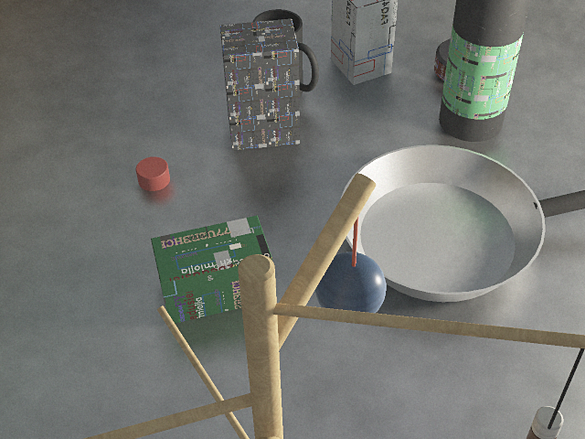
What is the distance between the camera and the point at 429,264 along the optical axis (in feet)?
3.213

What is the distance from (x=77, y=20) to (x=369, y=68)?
0.489 metres

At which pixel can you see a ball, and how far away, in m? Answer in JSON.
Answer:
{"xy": [352, 284], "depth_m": 0.481}

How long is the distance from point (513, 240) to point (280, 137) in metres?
0.335

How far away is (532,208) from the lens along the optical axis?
0.992 meters

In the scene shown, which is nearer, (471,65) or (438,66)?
(471,65)

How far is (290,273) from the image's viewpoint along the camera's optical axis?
0.979 meters

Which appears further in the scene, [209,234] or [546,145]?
[546,145]

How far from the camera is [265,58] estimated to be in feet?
3.352

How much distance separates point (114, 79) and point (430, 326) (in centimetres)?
96.5

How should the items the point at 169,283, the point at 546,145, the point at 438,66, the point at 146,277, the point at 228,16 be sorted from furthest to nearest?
1. the point at 228,16
2. the point at 438,66
3. the point at 546,145
4. the point at 146,277
5. the point at 169,283

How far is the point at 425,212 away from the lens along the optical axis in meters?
1.036

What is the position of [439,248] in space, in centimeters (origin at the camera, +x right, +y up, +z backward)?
(17.6, -3.4, -99.6)

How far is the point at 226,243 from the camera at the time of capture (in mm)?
911

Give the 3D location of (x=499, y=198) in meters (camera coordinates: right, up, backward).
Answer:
(0.258, 0.027, -1.037)

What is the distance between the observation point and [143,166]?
42.18 inches

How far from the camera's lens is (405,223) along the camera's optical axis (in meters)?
1.024

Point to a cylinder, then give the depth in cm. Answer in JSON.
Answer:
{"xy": [153, 174], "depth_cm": 106.2}

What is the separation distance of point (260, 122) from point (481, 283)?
35.5 centimetres
